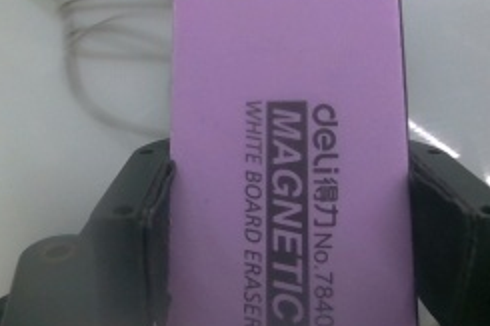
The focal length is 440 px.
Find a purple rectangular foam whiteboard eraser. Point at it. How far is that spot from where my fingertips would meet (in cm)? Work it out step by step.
Where the fingertips would meet: pixel (279, 171), depth ~ 11.2 cm
Purple rectangular foam whiteboard eraser: pixel (295, 303), depth ~ 8.4 cm
Forward = object depth - fingertip depth = 8.4 - 11.2 = -2.8 cm
Right of the fingertips ~ 0.1 cm
Down from the fingertips ~ 2.4 cm
Total distance = sqrt(forward**2 + right**2 + down**2) = sqrt((-2.8)**2 + 0.1**2 + 2.4**2) = 3.7 cm
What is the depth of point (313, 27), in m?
0.090
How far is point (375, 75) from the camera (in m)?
0.088
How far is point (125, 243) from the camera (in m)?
0.071
